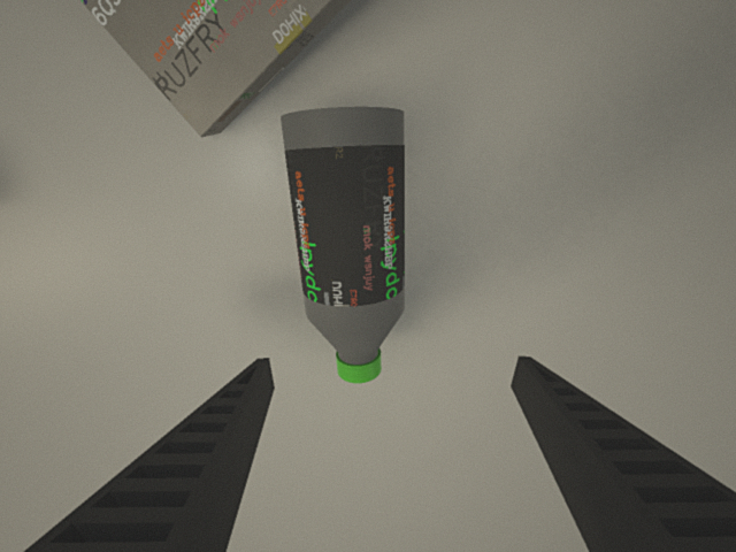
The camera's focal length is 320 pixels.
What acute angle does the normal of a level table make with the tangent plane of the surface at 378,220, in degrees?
66
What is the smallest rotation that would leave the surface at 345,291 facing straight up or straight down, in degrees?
12
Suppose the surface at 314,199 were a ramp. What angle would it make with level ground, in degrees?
35
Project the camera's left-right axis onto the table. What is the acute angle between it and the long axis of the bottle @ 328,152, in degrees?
87
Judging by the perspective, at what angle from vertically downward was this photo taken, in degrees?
22
